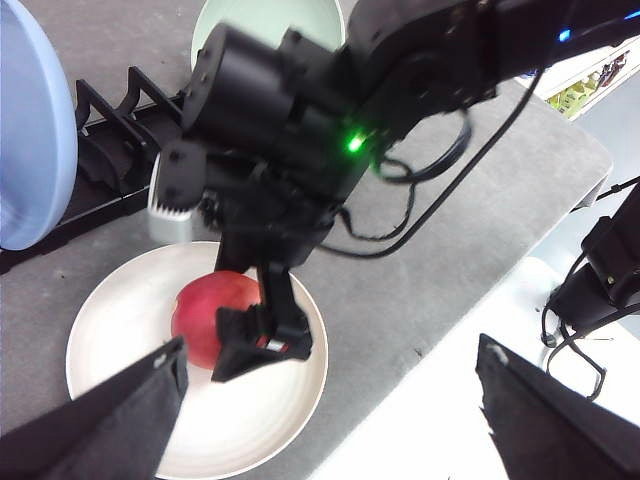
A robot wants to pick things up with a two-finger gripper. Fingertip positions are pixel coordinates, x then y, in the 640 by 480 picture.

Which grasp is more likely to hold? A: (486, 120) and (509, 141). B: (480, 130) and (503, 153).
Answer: B

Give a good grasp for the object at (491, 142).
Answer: [[476, 129], [507, 156]]

